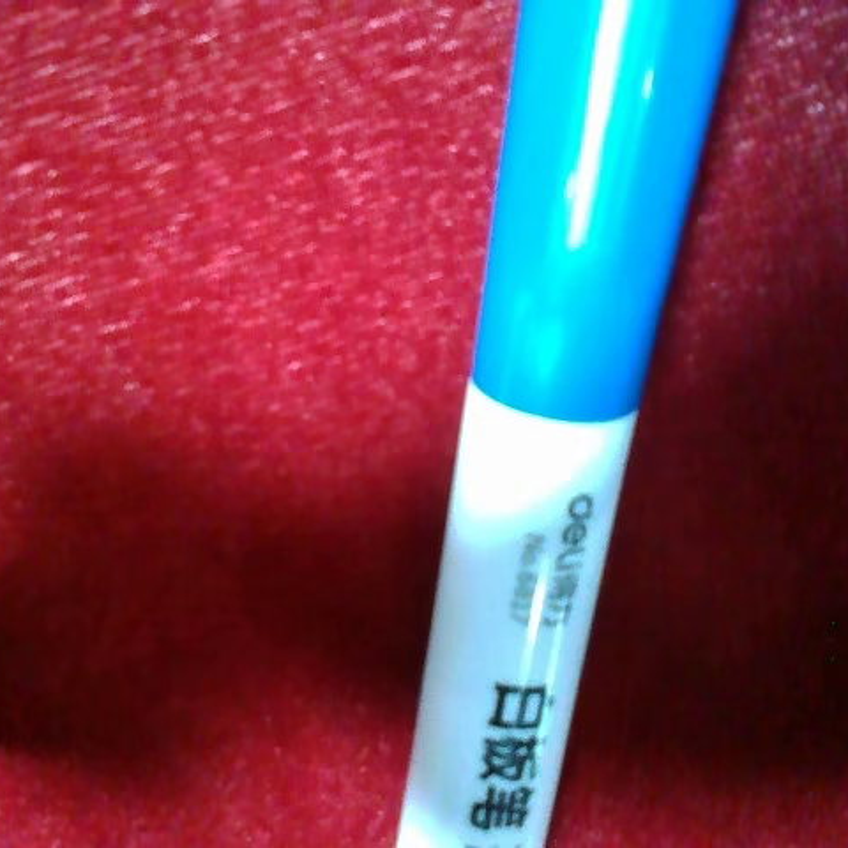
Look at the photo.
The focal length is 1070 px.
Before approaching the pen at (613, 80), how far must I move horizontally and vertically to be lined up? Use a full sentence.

To line the gripper up with the pen at (613, 80), it should move 1.4 centimetres to the right and 6.9 centimetres up.

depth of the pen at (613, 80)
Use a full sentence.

In this image, the depth of the pen at (613, 80) is roughly 8.0 centimetres.

